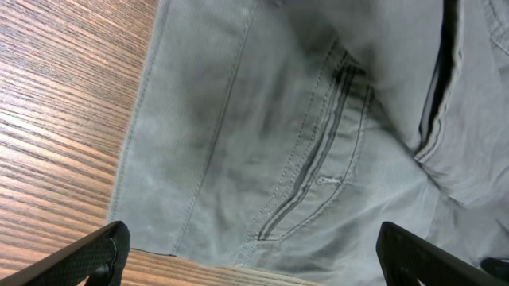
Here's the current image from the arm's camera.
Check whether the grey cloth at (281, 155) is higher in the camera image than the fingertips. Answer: Yes.
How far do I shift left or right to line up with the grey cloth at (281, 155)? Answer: 1.9 centimetres to the right, approximately.
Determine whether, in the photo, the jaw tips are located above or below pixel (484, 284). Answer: The jaw tips appear above pixel (484, 284) in the photo.
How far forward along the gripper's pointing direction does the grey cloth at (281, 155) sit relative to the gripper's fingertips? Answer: 8.3 centimetres more.
